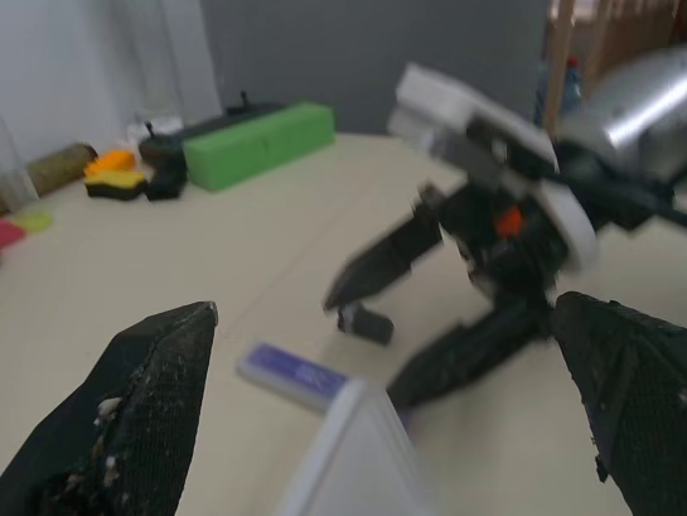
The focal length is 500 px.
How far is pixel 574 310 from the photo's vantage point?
9.4 cm

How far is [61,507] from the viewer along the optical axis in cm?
5.4

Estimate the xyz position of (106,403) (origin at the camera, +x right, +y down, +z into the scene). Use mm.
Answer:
(-30, 19, 63)

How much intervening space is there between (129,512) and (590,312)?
3.15 inches

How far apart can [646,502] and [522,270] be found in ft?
0.463

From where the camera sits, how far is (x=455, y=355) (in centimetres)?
20.3

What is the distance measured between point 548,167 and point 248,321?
9.39 inches

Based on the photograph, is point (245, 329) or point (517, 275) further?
point (245, 329)

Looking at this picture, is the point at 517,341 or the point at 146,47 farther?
the point at 146,47

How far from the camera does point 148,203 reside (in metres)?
0.571

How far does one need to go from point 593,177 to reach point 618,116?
0.115 ft

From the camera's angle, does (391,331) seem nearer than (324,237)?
Yes

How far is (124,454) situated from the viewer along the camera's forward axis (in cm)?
6.1

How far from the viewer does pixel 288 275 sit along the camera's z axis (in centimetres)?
40.7

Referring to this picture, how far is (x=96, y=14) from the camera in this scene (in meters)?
0.680

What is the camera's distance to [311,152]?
668 mm

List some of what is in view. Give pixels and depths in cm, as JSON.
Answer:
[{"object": "purple marker", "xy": [300, 375], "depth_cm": 29.8}]

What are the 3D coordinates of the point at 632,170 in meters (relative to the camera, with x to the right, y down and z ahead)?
(0.123, -0.037, 0.210)
